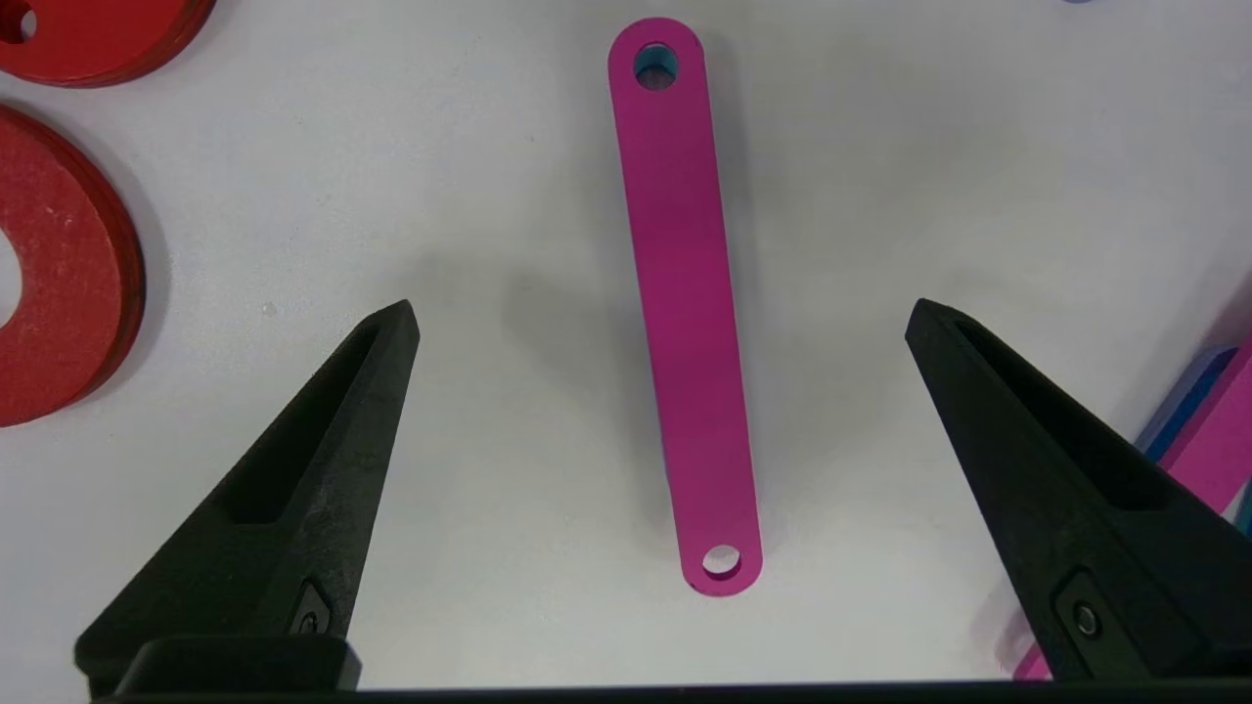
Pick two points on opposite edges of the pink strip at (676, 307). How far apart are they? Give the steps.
True size: about 2.0 cm
Opposite edges: (642, 312), (734, 301)
Size in the image = sqrt((734 - 642)^2 + (312 - 301)^2) = 93 px
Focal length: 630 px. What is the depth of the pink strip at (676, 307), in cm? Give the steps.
Depth = focal length * true size / size in the image = 630 * 2.0 / 93 = 13.5 cm
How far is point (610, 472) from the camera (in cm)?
15.7
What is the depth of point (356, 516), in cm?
9.1
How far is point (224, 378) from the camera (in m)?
0.147
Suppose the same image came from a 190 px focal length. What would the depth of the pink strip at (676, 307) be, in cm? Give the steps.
Depth = focal length * true size / size in the image = 190 * 2.0 / 93 = 4.1 cm
